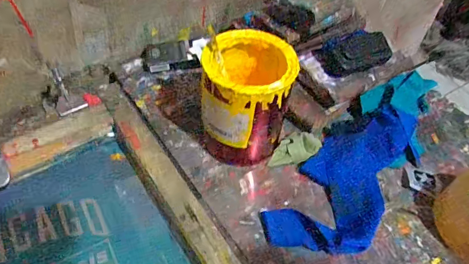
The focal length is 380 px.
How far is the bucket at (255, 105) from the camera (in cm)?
48.5
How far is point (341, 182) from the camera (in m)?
0.484
